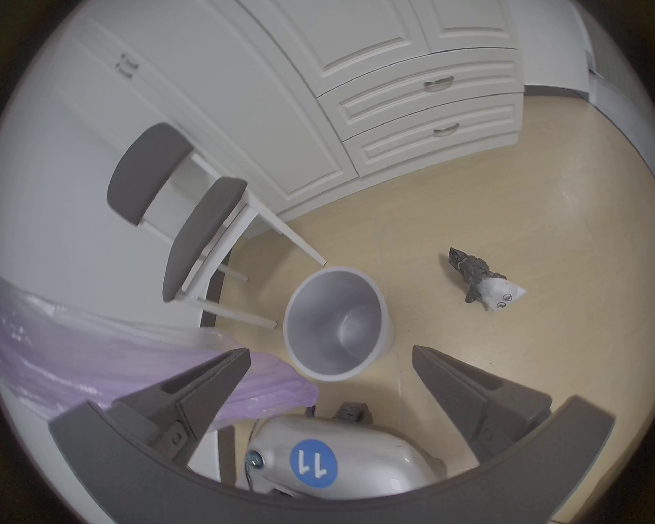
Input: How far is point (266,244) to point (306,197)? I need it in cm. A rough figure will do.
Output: 37
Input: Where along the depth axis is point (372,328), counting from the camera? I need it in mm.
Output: 506
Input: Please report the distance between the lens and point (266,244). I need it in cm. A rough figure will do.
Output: 98
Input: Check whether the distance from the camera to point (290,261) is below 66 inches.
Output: yes
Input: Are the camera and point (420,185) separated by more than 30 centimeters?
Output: yes
